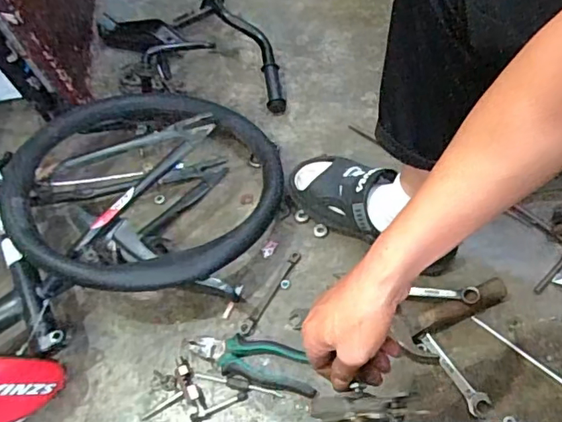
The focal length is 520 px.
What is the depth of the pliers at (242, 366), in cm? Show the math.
Edge pixels: (186, 345), (316, 393)
Real size across the line of sight: about 18.8 cm
Apparent size = sqrt((316 - 186)^2 + (393 - 345)^2) = 139 px
Depth = focal length * real size / apparent size = 520 * 18.8 / 139 = 70.3 cm
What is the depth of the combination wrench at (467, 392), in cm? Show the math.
Edge pixels: (426, 334), (485, 416)
Real size across the line of sight: about 13.5 cm
Apparent size = sqrt((485 - 426)^2 + (416 - 334)^2) = 101 px
Depth = focal length * real size / apparent size = 520 * 13.5 / 101 = 69.5 cm
